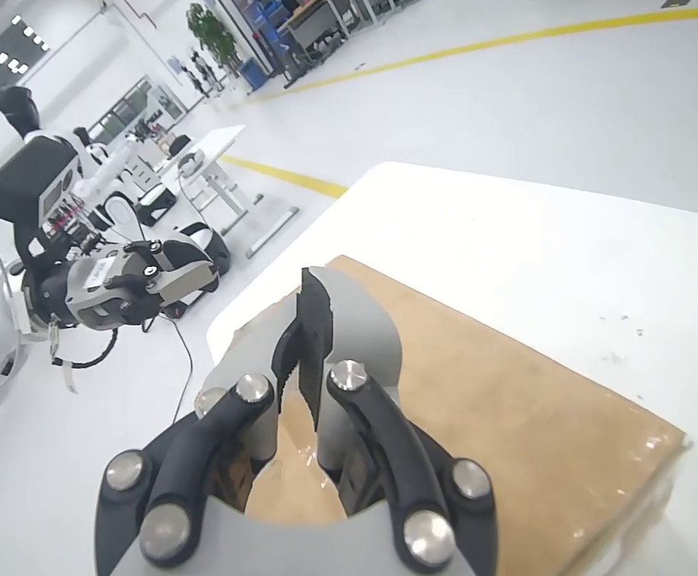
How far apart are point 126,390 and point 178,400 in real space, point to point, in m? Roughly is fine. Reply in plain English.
Point 126,390 and point 178,400 are 0.7 metres apart.

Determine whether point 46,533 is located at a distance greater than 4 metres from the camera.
no

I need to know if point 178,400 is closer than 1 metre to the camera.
no

